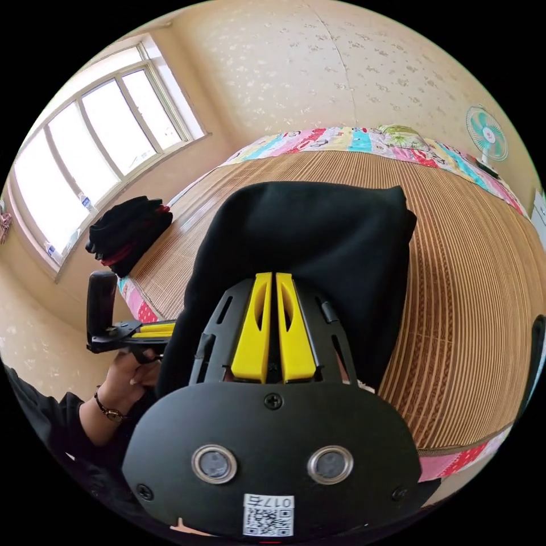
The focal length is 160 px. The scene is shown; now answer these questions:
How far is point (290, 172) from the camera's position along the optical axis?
48.8 centimetres

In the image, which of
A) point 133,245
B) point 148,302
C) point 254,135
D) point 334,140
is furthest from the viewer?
point 254,135

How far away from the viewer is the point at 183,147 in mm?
1039

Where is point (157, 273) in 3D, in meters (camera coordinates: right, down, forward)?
(-0.311, -0.016, 0.376)

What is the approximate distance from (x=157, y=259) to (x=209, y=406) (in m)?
0.52

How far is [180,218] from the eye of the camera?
1.823 feet

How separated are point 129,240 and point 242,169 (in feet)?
1.95

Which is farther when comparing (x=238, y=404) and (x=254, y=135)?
(x=254, y=135)

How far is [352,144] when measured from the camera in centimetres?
56.0

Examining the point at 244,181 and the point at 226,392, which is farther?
the point at 244,181

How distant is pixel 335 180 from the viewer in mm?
379

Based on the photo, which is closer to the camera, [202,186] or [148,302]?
[148,302]

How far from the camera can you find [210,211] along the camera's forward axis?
1.586 ft

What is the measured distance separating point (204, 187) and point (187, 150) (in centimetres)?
93.1

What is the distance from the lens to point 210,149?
48.86 inches

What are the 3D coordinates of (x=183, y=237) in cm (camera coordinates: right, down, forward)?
(-27.1, -12.9, 44.3)

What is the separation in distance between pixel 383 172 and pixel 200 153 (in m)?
1.60

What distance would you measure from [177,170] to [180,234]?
1.16m

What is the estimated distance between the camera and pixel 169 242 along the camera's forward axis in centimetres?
46.1

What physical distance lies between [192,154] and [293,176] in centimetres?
135.0

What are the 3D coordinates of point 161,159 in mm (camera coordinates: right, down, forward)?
(-934, -1016, 937)

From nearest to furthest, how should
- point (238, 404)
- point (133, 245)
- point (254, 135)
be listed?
1. point (238, 404)
2. point (133, 245)
3. point (254, 135)

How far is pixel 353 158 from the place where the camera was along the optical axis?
451 mm
